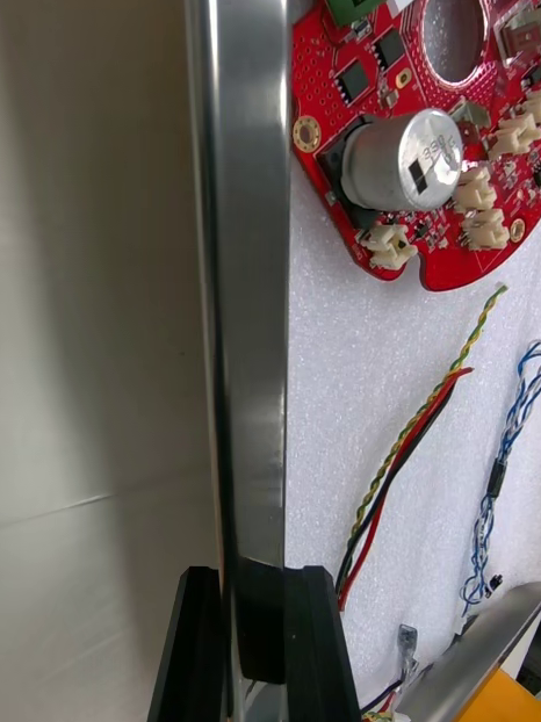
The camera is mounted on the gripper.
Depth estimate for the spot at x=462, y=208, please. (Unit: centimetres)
about 15.5 centimetres

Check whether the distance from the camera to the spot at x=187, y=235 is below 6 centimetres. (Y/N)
N

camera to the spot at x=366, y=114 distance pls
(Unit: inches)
about 4.8 inches

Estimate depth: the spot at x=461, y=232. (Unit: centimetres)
about 16.0 centimetres

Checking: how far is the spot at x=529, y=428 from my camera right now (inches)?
about 10.1 inches

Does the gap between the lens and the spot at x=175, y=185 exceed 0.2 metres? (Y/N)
N

